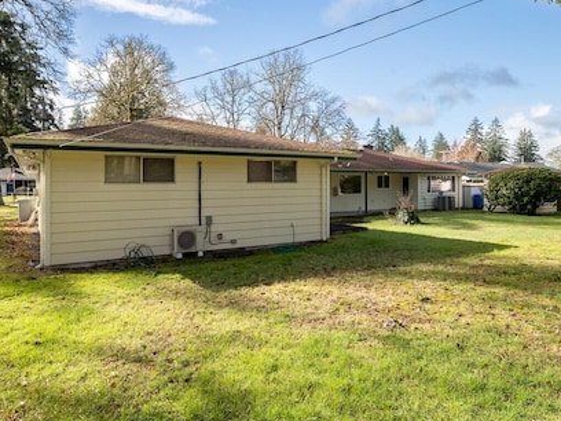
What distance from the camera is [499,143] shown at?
6258 cm

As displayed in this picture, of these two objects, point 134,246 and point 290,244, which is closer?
point 134,246

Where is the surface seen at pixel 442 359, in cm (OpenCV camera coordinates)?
(142, 130, 353)

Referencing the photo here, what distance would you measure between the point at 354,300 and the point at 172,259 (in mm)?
4277

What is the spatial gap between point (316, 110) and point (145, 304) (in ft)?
96.2

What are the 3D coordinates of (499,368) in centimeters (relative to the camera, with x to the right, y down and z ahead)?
(184, 131, 337)

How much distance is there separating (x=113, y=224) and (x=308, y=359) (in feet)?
18.2

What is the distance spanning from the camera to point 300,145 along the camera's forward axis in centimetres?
1015

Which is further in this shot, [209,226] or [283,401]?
[209,226]

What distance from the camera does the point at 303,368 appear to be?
340 centimetres

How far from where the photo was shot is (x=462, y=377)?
127 inches

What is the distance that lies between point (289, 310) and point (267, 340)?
0.99 metres

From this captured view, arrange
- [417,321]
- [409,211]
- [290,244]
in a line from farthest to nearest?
[409,211], [290,244], [417,321]

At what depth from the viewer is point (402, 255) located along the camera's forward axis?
28.1ft

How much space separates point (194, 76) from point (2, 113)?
59.8 feet

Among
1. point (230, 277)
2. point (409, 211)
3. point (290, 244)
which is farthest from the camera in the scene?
point (409, 211)

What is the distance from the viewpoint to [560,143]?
60.0 meters

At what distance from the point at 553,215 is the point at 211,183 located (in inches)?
645

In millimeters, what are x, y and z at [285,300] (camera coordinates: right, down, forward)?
(65, 1193, 5363)

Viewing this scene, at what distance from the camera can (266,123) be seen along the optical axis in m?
31.6

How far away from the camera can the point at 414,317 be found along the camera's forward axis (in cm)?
466

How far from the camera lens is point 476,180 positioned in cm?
2879

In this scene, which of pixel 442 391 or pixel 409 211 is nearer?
pixel 442 391
